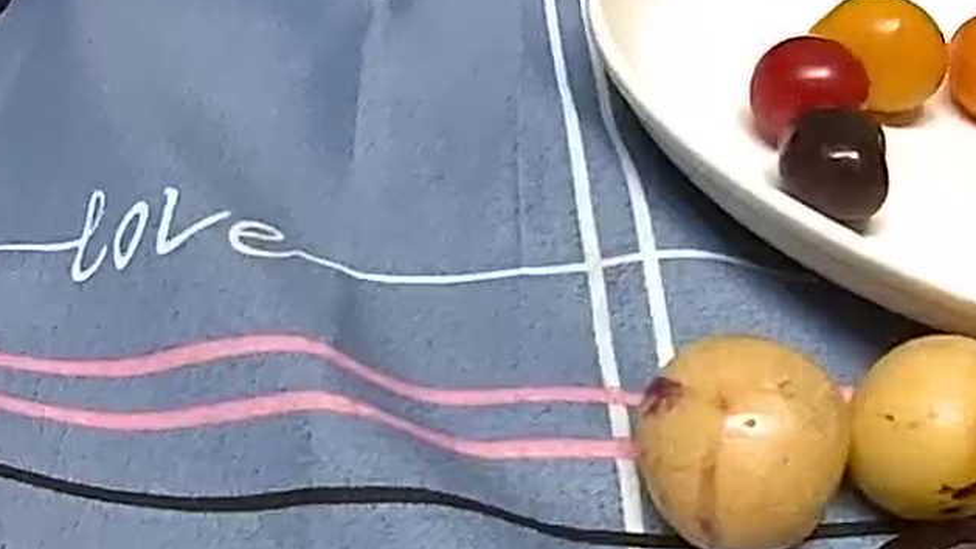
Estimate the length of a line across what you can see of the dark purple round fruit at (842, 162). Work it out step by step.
Physical size ≈ 2.8 cm
Edge pixels: (787, 135), (888, 185)
Apparent size = √((888 − 787)² + (185 − 135)²) = 113 px
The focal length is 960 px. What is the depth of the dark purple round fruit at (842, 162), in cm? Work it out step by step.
Distance from the camera = focal length × physical size / apparent size = 960 × 2.8 / 113 = 23.8 cm
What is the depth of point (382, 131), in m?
0.255
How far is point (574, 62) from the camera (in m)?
0.279
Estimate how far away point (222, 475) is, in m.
0.178
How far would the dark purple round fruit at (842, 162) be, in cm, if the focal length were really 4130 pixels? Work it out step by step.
Distance from the camera = focal length × physical size / apparent size = 4130 × 2.8 / 113 = 102.3 cm
